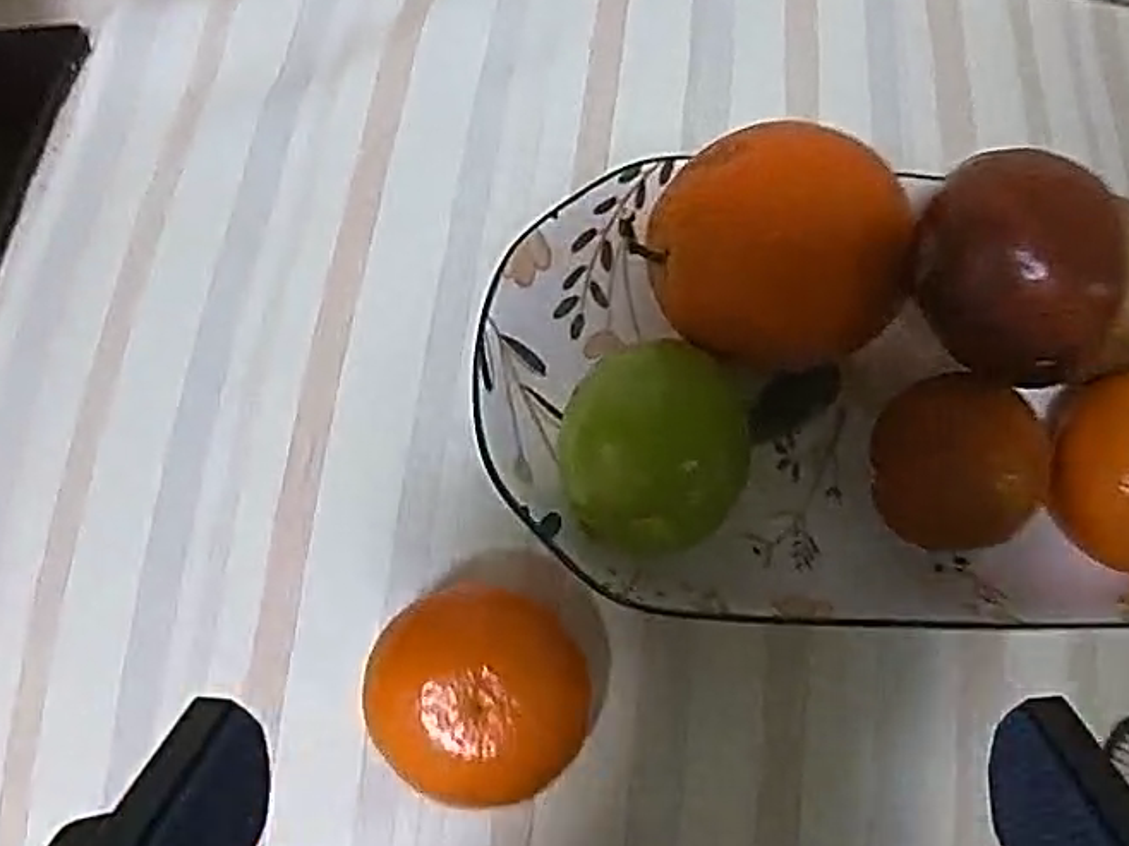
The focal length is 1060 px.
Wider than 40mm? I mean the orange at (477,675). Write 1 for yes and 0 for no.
1

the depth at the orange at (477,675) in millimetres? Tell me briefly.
In this image, the depth of the orange at (477,675) is roughly 269mm.

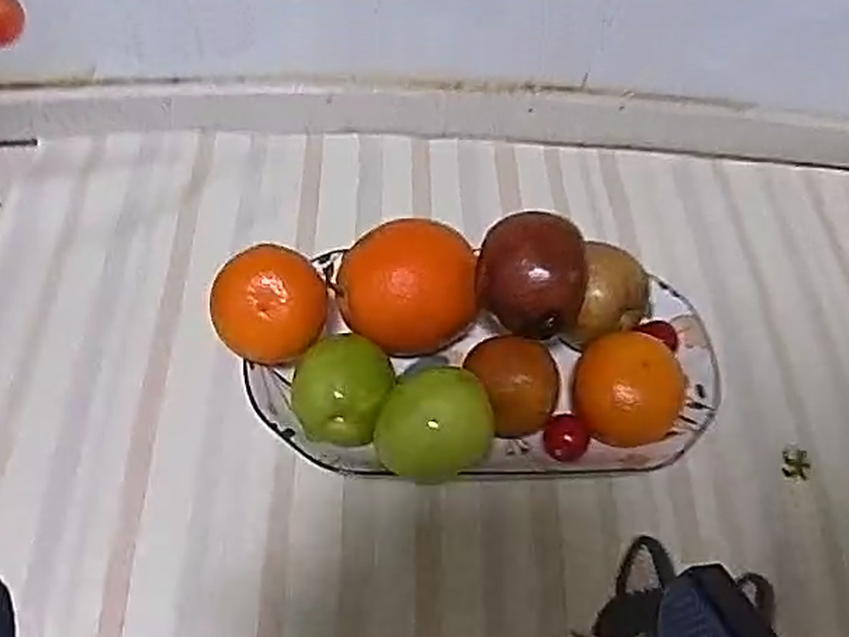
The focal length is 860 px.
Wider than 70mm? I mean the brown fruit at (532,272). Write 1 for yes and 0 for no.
0

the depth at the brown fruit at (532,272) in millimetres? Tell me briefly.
In this image, the depth of the brown fruit at (532,272) is roughly 426mm.

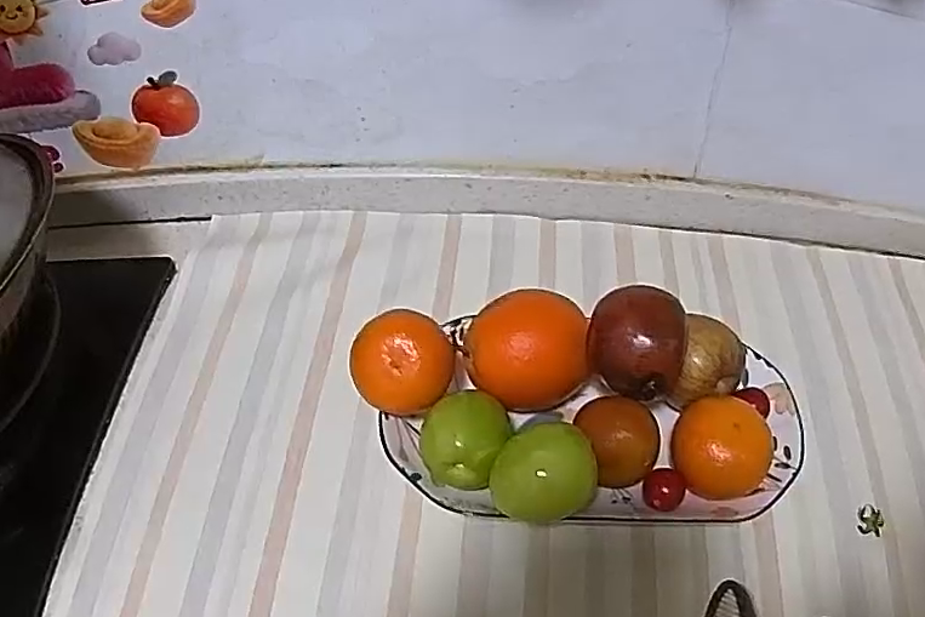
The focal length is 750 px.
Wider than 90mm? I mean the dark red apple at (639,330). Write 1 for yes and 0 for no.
0

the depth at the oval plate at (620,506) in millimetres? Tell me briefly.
In this image, the depth of the oval plate at (620,506) is roughly 446mm.

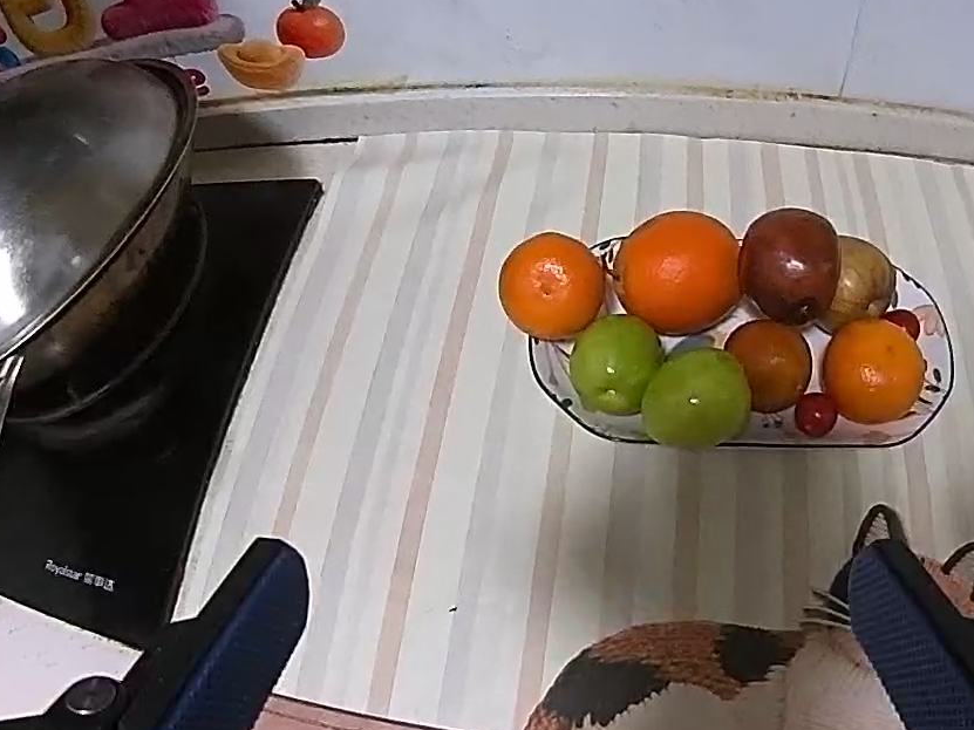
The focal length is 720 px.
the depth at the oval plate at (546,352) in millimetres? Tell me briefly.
In this image, the depth of the oval plate at (546,352) is roughly 452mm.

